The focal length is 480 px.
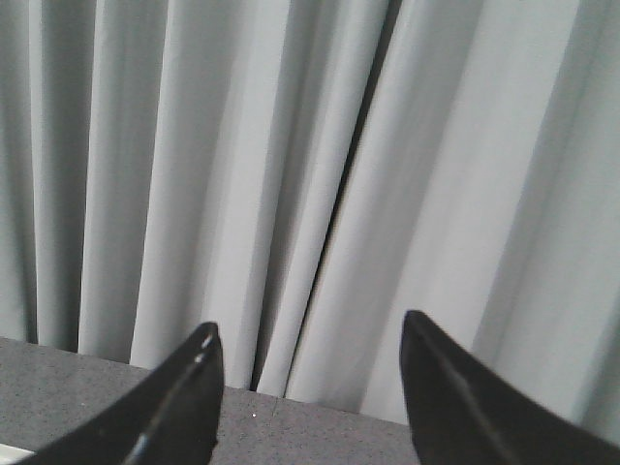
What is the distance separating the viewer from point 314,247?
641 millimetres

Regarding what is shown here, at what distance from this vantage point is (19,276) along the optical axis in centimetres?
72.0

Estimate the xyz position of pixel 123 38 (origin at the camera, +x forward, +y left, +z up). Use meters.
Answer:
(0.609, 0.232, 0.232)

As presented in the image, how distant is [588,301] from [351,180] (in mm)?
351

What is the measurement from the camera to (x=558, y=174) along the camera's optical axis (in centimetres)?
61.7

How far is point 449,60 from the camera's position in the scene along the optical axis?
59.0cm

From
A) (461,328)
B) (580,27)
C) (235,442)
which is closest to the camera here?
(580,27)

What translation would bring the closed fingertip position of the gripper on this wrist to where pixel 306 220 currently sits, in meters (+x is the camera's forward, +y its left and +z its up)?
(0.516, 0.003, 0.033)

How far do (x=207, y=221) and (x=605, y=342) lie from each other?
1.844ft

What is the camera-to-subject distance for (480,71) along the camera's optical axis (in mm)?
586

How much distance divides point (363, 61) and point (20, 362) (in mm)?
623

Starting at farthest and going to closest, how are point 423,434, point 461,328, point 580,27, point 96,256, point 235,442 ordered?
point 96,256, point 461,328, point 235,442, point 580,27, point 423,434

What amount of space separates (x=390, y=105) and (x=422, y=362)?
1.710 ft

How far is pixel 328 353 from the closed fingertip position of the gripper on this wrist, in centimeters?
59.3

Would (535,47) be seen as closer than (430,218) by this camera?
Yes

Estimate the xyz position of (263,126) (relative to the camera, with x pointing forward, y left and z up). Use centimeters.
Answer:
(60.3, 5.6, 12.0)

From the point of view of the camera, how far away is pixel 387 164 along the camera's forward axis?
0.611 metres

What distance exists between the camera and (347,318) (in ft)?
2.225

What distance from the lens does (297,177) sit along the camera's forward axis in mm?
646

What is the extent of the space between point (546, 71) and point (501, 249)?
218mm

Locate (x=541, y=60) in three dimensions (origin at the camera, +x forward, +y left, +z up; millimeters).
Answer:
(553, -269, 185)

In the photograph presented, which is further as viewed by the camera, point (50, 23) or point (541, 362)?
point (541, 362)

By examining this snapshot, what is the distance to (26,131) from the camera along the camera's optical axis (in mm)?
671

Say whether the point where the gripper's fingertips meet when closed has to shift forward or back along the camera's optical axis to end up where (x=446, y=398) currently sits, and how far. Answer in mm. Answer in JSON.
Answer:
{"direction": "back", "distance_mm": 35}

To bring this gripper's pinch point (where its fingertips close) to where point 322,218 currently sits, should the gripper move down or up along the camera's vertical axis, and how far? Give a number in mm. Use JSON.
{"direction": "up", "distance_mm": 36}

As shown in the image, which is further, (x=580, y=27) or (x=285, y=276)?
(x=285, y=276)

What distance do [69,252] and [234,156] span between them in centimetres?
30.4
